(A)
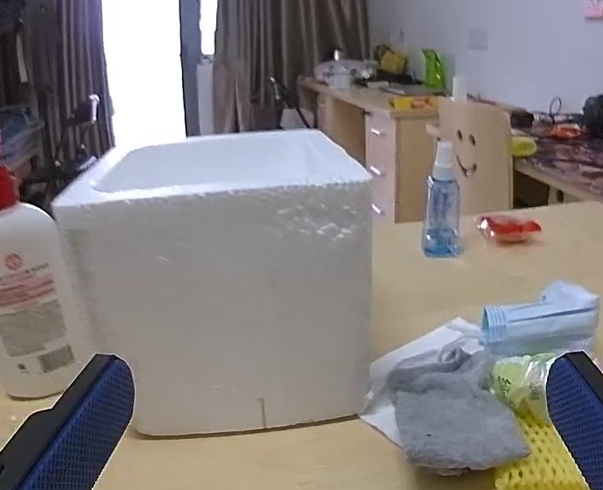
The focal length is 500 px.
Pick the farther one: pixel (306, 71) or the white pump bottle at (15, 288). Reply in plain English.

Pixel (306, 71) lies farther out.

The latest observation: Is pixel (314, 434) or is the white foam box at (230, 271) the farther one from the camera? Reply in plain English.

Pixel (314, 434) is the farther one.

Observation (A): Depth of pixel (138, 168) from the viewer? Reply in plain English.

Approximately 382 mm.

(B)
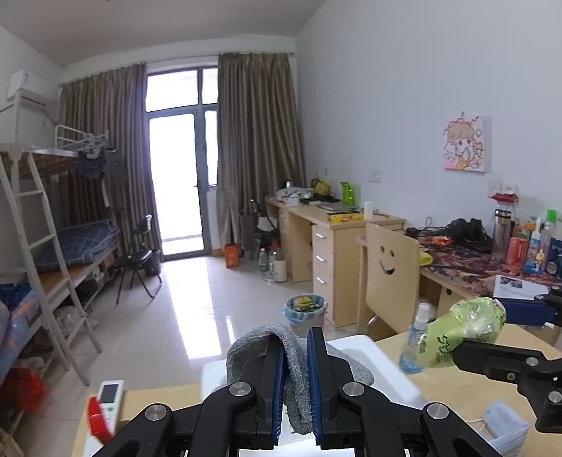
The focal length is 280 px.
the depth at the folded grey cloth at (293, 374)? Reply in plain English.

The depth is 92 mm.

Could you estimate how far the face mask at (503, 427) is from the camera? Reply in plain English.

214 mm or so.

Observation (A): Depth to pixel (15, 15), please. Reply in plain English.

2322 mm or so.

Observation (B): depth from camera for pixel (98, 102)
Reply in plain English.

Approximately 2756 mm.

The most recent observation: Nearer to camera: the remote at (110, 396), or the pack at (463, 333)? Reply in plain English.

That would be the pack.

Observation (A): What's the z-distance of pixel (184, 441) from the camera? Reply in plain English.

I'd estimate 304 mm.

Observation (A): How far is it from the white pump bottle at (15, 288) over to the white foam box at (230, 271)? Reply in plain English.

Around 164 mm.

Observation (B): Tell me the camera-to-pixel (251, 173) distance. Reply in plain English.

About 3482 mm.

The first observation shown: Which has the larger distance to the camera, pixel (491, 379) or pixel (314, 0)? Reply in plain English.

Pixel (314, 0) is farther.

